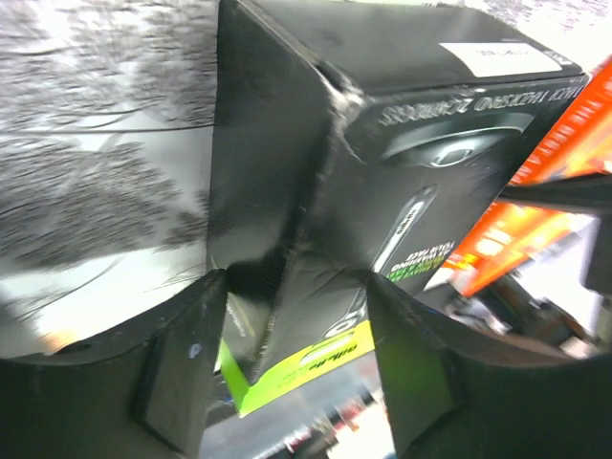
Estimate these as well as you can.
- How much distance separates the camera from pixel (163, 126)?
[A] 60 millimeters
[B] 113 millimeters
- [B]
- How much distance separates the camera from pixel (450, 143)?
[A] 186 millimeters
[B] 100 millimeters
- [B]
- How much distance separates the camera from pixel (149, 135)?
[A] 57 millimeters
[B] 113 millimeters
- [B]
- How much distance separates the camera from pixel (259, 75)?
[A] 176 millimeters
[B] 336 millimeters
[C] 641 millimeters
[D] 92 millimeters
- [D]
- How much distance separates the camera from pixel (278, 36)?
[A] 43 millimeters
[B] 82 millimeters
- [B]
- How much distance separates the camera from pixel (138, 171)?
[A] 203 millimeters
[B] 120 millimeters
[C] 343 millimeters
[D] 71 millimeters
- [B]
